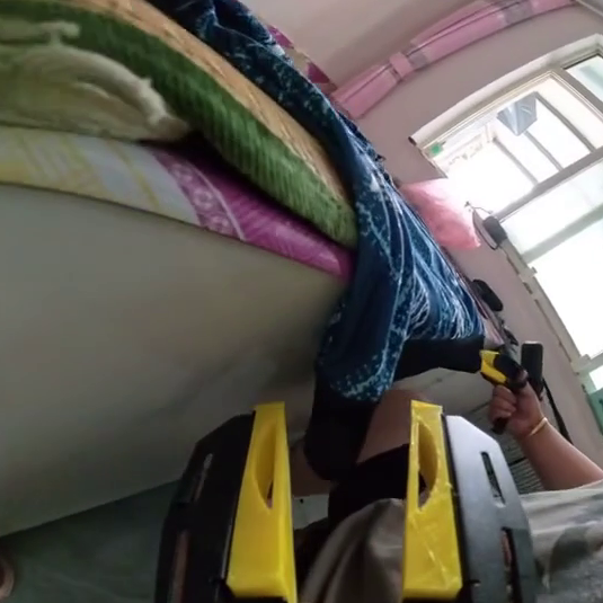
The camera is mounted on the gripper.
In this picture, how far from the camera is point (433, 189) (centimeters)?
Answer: Approx. 145.1 centimeters
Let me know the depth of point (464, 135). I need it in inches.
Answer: Approx. 83.7 inches
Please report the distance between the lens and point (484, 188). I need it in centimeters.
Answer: Approx. 202.9 centimeters
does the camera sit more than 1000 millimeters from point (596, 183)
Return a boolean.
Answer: True
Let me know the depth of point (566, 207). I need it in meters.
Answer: Approx. 1.679 meters
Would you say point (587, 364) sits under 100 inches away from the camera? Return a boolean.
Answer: True
